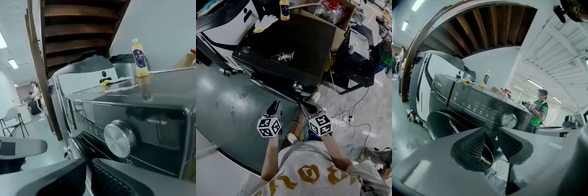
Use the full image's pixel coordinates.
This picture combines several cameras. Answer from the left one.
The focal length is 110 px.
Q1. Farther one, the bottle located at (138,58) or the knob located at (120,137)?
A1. The bottle.

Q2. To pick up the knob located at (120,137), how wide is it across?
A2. 57 mm.

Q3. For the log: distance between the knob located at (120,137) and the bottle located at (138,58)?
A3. 526 mm.

